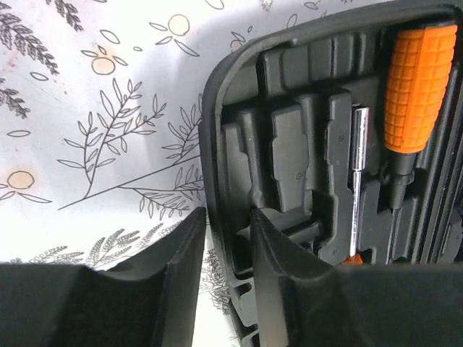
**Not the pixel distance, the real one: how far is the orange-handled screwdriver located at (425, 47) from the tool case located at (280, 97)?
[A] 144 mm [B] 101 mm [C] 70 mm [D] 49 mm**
C

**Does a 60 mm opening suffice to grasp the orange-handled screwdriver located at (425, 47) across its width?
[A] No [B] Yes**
B

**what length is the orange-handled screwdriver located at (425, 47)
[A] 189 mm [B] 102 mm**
B

